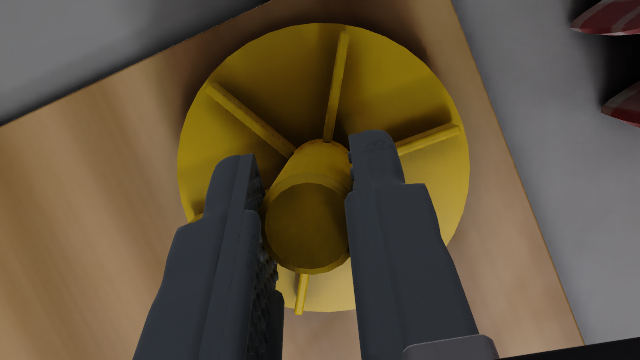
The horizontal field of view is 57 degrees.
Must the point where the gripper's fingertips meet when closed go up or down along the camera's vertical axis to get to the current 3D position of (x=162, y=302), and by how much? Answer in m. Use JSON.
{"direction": "down", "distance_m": 0.018}

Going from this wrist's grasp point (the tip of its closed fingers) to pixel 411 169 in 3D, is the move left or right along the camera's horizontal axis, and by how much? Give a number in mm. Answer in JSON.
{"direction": "right", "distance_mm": 33}

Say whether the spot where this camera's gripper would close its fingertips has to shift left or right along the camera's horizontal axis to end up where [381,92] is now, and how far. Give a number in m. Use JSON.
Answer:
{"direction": "right", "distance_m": 0.023}

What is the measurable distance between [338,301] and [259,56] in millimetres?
89

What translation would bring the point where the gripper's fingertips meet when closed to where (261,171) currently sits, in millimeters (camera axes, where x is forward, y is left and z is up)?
(49, 18, 6)

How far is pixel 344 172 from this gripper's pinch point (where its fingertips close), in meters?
0.01

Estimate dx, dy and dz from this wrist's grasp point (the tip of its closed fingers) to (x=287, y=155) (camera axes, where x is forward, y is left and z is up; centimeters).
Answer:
(3.5, 0.8, 1.0)

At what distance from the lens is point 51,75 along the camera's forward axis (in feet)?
0.76

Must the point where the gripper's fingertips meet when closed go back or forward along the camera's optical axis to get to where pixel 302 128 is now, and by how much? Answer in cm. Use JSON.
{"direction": "forward", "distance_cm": 4.6}

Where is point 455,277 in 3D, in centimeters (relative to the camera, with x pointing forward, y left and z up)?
(9.2, -2.1, -1.5)

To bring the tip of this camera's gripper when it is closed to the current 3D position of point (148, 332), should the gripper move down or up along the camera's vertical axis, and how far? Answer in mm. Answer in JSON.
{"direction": "down", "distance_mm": 22}

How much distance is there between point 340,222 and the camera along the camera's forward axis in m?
0.13

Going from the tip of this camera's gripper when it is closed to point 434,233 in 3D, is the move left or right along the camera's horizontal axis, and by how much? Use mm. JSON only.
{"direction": "right", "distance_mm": 22}

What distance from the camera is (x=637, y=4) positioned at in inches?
7.63

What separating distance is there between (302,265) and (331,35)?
0.09 m

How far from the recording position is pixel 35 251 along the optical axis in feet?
0.78

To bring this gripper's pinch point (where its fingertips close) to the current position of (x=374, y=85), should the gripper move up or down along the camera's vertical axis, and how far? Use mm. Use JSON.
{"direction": "up", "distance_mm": 34}

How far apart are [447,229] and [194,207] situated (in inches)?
3.46

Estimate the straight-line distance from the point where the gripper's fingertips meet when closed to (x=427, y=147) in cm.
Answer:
6.1

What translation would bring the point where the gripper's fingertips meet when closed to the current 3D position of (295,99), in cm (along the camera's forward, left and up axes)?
(4.4, 0.6, 3.0)
